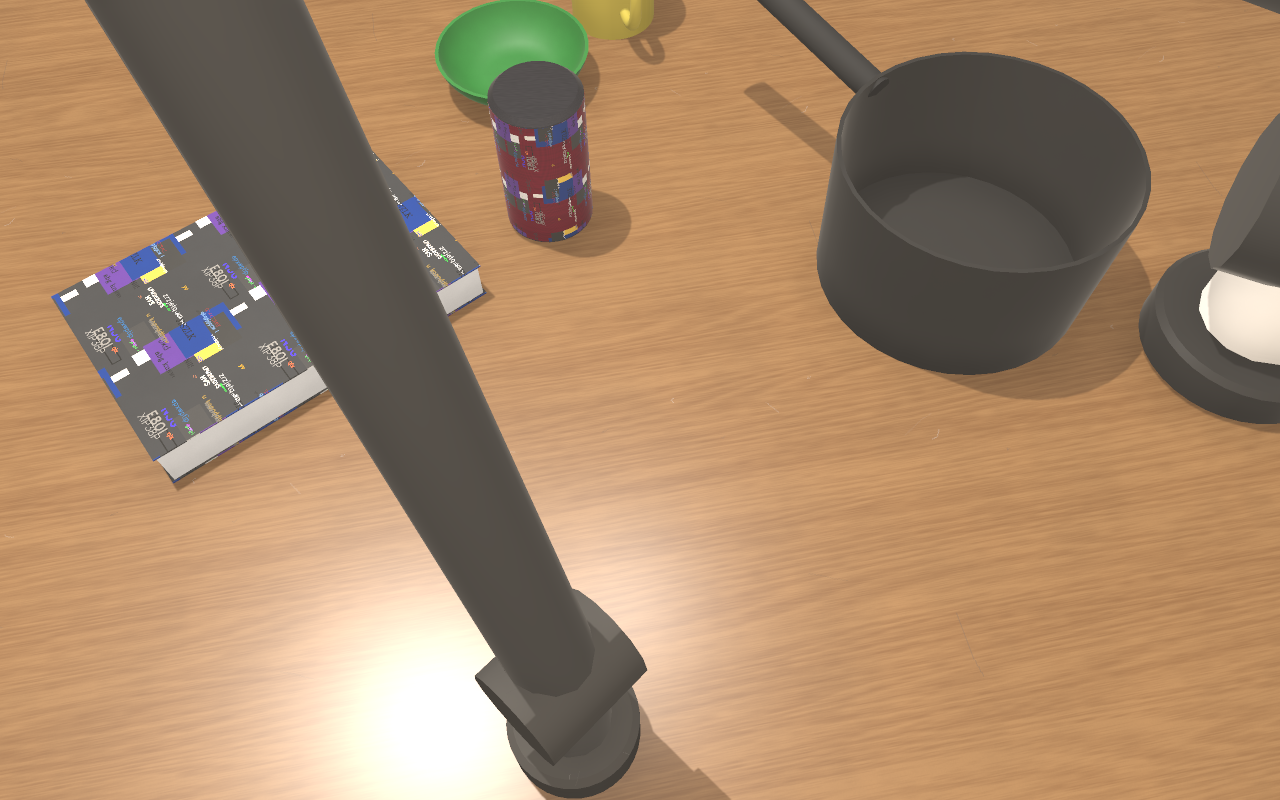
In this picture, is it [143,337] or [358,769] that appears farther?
[143,337]

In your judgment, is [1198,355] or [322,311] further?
[1198,355]

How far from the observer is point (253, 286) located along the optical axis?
69.4cm

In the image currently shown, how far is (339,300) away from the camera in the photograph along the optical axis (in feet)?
0.859

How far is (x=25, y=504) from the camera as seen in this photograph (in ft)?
2.101

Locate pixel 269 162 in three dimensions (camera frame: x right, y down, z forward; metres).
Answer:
(-0.087, -0.056, 0.231)

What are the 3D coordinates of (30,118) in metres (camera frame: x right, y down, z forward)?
(-0.517, -0.239, 0.834)

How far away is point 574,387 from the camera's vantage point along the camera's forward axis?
684 mm

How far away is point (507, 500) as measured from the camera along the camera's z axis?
13.63 inches

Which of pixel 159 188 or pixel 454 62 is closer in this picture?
pixel 159 188

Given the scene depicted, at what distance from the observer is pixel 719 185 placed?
30.86 inches

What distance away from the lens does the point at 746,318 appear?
714 millimetres

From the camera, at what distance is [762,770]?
0.548 metres

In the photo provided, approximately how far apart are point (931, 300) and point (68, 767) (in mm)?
579

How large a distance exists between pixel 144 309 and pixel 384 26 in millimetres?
364

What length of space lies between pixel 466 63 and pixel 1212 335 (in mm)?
619

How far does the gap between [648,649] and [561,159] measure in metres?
0.335
